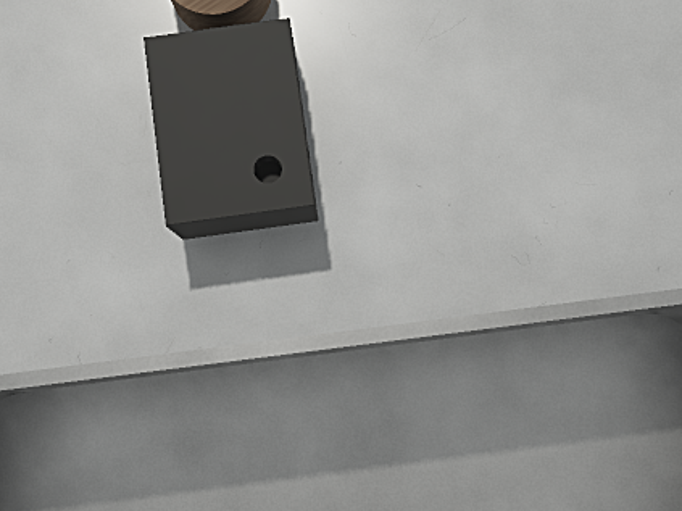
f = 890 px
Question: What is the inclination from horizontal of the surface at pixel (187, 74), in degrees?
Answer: 0

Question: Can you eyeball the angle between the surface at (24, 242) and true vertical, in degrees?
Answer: 90

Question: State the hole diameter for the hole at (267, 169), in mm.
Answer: 10

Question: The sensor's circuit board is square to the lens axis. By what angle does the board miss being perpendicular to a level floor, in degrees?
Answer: 83

